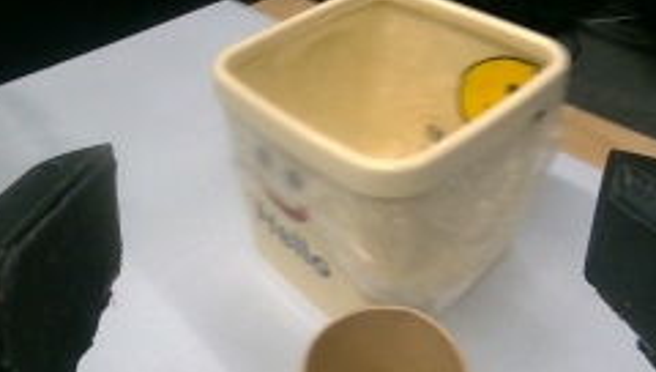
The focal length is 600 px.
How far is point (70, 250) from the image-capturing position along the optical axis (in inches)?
3.04

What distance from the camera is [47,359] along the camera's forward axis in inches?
2.86

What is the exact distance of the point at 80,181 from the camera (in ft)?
0.273

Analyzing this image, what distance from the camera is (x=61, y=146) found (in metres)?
0.526

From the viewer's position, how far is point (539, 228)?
43.9 centimetres

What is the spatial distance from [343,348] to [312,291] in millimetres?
86

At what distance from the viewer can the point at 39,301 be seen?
70 mm

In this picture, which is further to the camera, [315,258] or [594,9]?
[594,9]

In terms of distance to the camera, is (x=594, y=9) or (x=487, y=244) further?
(x=594, y=9)

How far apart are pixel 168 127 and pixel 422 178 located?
1.121ft

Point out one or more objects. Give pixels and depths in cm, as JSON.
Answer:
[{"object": "bin", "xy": [386, 137], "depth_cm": 46.1}]

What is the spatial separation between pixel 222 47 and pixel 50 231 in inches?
24.32

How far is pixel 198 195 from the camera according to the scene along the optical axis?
47.4 centimetres

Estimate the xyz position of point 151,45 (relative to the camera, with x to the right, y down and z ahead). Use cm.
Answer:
(-20.5, -16.3, 67.1)

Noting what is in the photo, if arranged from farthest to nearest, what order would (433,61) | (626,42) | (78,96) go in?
1. (626,42)
2. (78,96)
3. (433,61)

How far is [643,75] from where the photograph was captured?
1794 mm

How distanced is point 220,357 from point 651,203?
1.052ft

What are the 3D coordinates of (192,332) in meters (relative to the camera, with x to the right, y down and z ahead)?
(-0.086, 0.092, 0.377)
